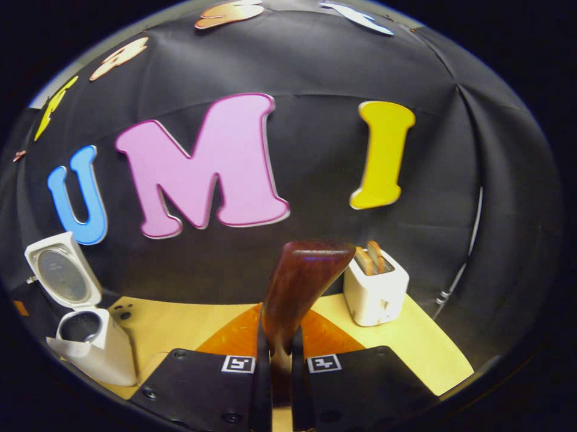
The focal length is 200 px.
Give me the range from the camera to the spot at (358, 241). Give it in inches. approximately 20.1 inches
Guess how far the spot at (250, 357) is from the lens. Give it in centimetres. approximately 6.1 centimetres
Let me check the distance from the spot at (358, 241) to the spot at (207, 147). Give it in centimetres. approximately 45.8 centimetres
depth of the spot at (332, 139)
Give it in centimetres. approximately 35.3 centimetres
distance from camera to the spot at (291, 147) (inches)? approximately 13.8 inches
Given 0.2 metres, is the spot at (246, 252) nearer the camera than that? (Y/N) N
